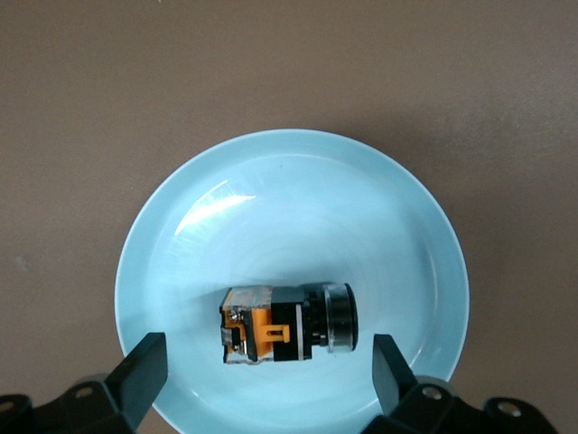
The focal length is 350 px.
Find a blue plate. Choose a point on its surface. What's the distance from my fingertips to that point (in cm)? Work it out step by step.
Where the fingertips would meet: pixel (269, 353), depth: about 16.4 cm
Blue plate: pixel (277, 207), depth: about 19.0 cm
Forward = object depth - fingertip depth = 19.0 - 16.4 = 2.6 cm
Right of the fingertips: about 0.3 cm
Down from the fingertips: about -6.9 cm
Distance = sqrt(forward^2 + right^2 + down^2) = sqrt(2.6^2 + 0.3^2 + (-6.9)^2) = 7.4 cm
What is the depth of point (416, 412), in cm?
9.5
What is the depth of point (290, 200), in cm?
18.9
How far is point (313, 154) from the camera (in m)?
0.181
